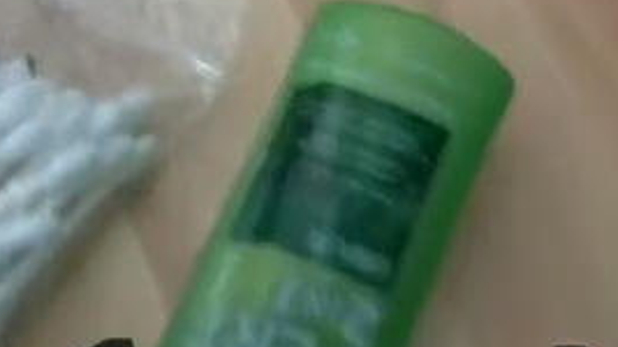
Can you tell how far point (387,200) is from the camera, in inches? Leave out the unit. 4.5
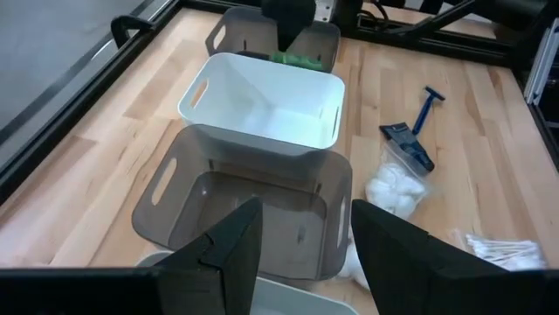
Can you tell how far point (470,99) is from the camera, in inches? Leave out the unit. 20.4
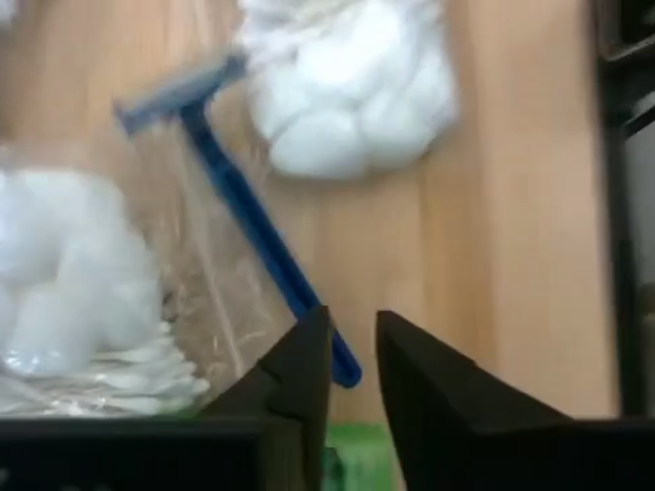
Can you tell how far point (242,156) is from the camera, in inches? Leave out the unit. 6.2
